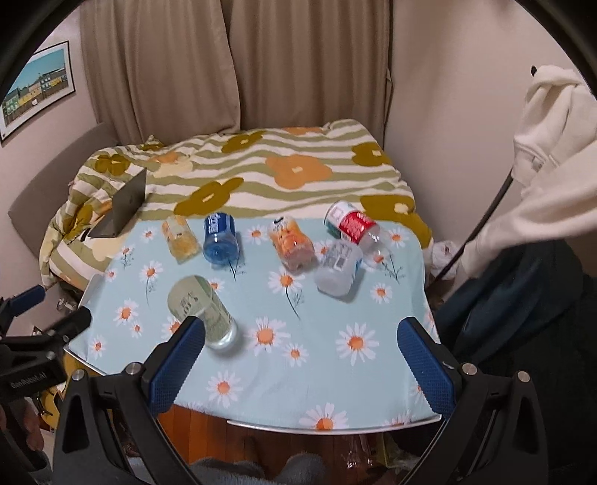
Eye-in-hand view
Find the distance between pixel (357,356) and pixel (203,122). In cm, please. -> roughly 164.5 cm
Can you tell how far pixel (203,122) is from the camera, in cm? -> roughly 130.6 cm
I need to know: is pixel (357,356) nearer the camera than pixel (188,158) is? Return a boolean. -> true
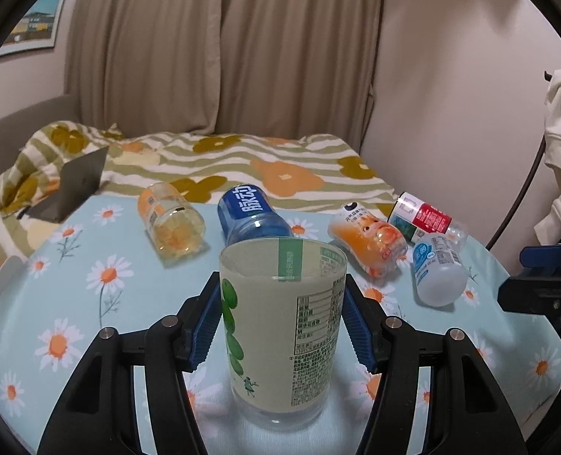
Find the distance between pixel (130,283) and pixel (444,191). In cm, please. -> roughly 100.3 cm
Can you tell how far pixel (223,305) is from the camera, in cm? -> roughly 9.4 cm
I need to know: is pixel (198,80) nearer the camera than pixel (246,327) is? Return a boolean. -> false
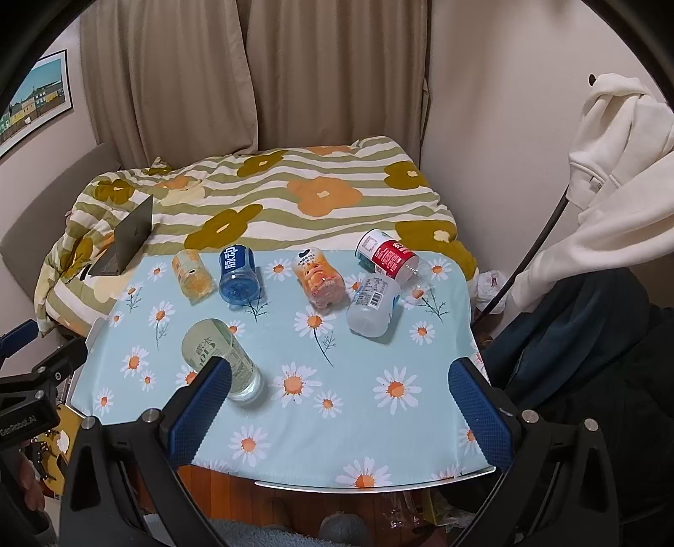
Find the distance between pixel (433,120) and pixel (365,248). In cm, please. -> roughly 118.1 cm
Can you tell how far pixel (312,202) is from the camera, in cm? -> roughly 92.8 cm
I need to know: is pixel (365,248) nearer the camera than pixel (522,467) is? Return a boolean. -> false
